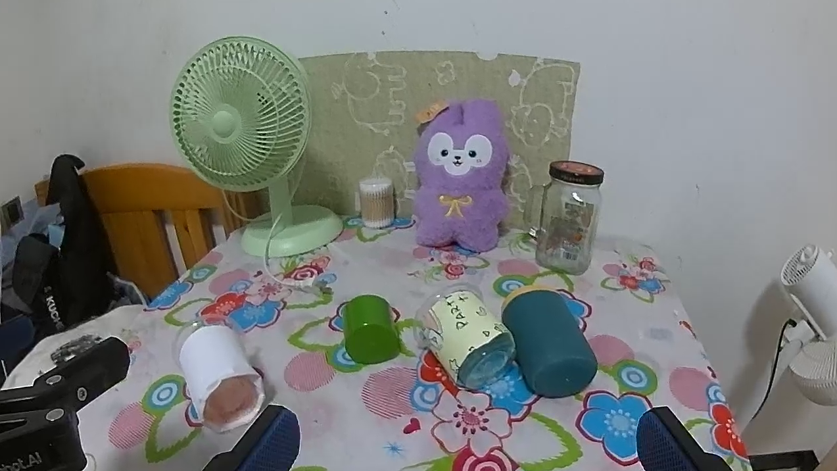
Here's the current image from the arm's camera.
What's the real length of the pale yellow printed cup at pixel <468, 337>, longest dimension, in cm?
8.8
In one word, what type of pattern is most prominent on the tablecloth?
Floral
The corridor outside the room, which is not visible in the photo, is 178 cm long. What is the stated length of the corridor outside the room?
The stated length of the corridor is 178 cm.
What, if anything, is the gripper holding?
Nothing
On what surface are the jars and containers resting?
They are resting on a table covered with a colorful cloth.
